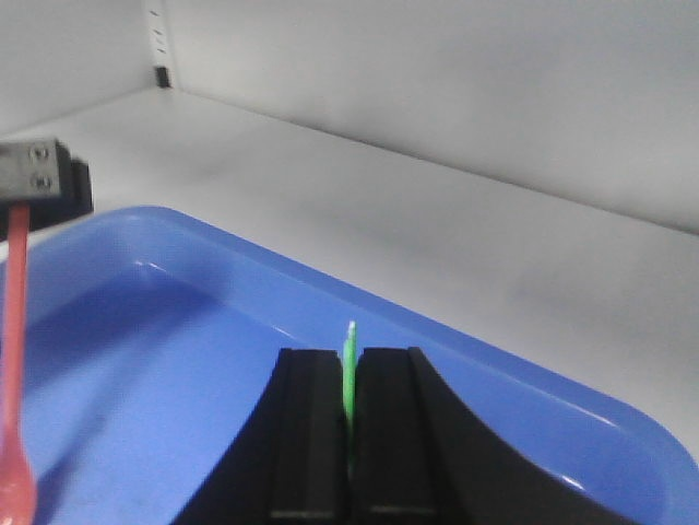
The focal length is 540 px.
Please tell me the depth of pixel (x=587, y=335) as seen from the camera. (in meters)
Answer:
0.281 m.
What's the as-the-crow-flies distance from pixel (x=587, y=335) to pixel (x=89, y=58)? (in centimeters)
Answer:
53.3 cm.
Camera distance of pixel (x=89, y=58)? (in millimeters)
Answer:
557 mm.
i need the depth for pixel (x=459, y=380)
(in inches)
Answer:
9.1 in.
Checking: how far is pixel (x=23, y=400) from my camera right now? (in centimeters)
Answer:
24.9 cm.
